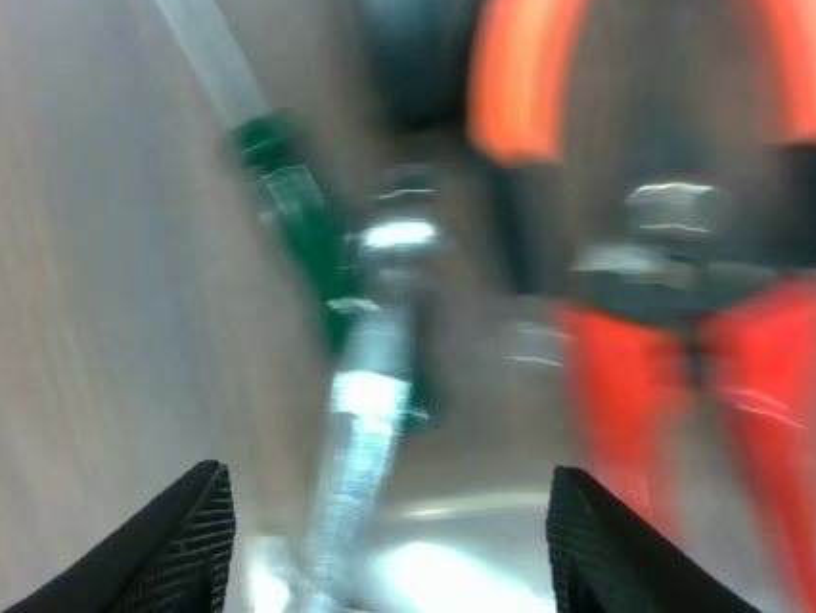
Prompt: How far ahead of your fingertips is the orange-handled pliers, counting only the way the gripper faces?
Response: 5 cm

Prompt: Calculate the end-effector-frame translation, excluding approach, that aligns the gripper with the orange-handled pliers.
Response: right: 7 cm, up: 1 cm

